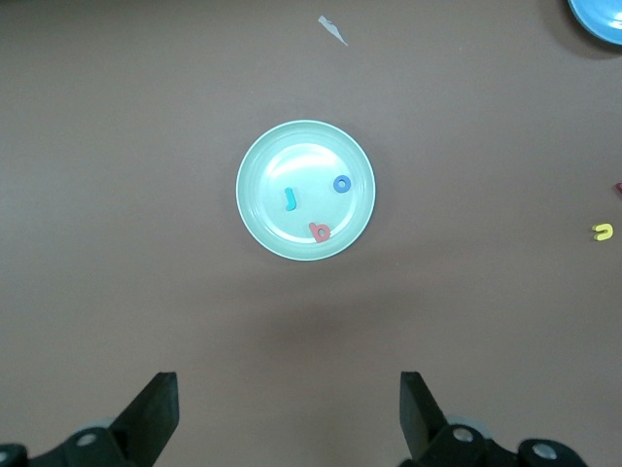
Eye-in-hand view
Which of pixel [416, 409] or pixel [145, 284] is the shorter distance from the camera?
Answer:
Pixel [416, 409] is closer to the camera.
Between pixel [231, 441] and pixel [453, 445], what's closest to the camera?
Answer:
The nearer one is pixel [453, 445].
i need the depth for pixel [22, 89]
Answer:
Somewhere near 54.2 centimeters.
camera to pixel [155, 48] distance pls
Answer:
Approximately 53.1 centimeters.
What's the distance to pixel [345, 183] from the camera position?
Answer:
Looks like 54.8 centimeters.
